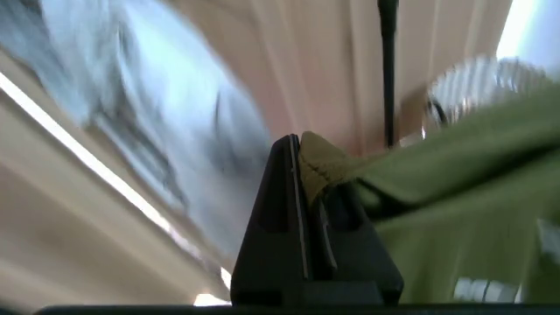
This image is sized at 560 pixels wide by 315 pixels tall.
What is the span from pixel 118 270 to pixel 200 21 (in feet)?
1.97

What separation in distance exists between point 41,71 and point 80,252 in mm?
381

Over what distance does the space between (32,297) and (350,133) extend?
87.4cm

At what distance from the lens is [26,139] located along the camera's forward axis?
1.581 feet

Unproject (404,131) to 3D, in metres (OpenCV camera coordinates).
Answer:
(0.456, -0.093, 1.001)

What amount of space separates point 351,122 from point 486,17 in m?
0.56

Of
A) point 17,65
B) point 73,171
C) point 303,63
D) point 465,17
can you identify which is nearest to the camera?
point 17,65

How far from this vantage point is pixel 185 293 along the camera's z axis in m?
0.88

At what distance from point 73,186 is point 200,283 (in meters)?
0.52

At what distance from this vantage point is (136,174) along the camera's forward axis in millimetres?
610

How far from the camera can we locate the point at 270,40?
60.5cm

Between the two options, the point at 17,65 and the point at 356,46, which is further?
the point at 356,46

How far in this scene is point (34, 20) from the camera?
40.2 centimetres

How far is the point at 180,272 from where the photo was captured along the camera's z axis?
825 mm

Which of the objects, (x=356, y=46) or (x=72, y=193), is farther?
(x=356, y=46)

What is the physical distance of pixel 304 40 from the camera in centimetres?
64.4

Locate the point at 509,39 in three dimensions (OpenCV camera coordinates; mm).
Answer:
(843, -425, 1010)

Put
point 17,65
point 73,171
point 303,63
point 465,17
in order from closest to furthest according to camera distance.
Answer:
point 17,65 → point 73,171 → point 303,63 → point 465,17

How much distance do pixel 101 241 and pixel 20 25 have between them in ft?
1.44

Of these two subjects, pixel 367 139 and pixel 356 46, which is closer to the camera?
pixel 356 46

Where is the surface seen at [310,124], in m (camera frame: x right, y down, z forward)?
(0.095, -0.092, 0.784)

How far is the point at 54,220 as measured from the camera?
21.71 inches

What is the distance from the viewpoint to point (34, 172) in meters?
0.50
